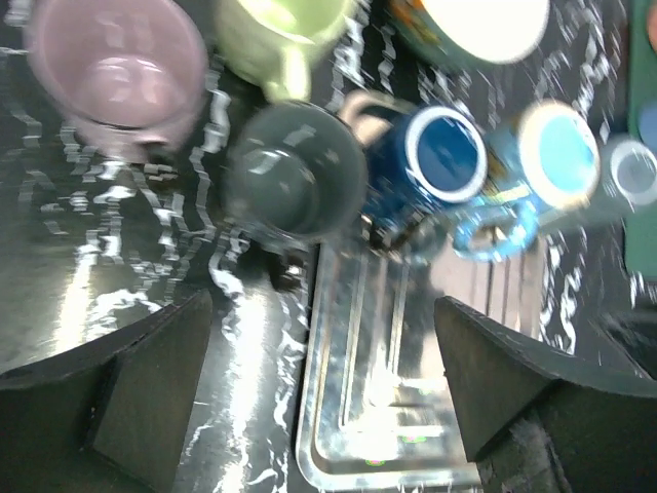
If the dark grey mug at 295,185 is to end up where the dark blue mug at 427,164 is now, must it go left or right in the camera view?
Right

After a horizontal mirror of the image, is the dark grey mug at 295,185 found to the right or left of the dark blue mug at 427,164?
Right

